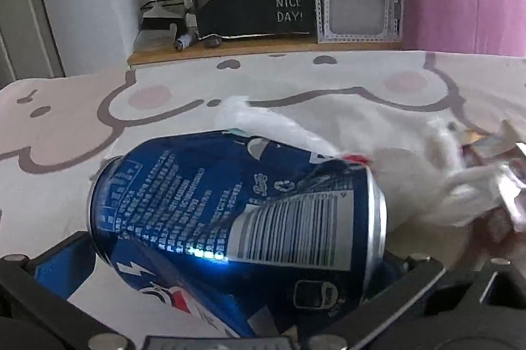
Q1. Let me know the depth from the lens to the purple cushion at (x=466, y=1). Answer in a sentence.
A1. The range from the camera to the purple cushion at (x=466, y=1) is 1326 mm.

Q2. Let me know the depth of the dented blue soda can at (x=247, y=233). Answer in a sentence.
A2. The range from the camera to the dented blue soda can at (x=247, y=233) is 102 mm.

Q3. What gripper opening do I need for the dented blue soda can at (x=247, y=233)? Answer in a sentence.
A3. A grasp on the dented blue soda can at (x=247, y=233) requires a jaw opening of about 66 mm.

